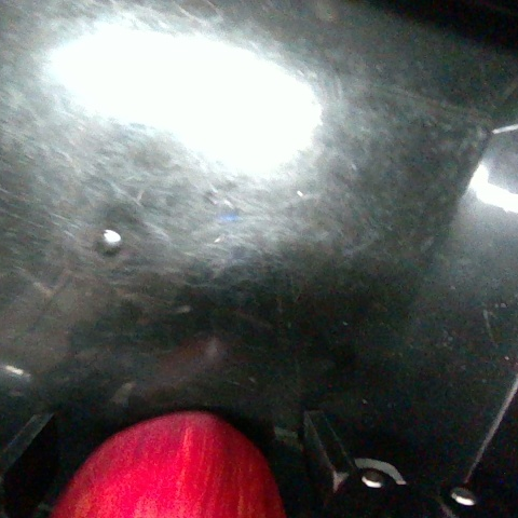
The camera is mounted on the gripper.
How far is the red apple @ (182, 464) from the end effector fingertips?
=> 4.7 centimetres
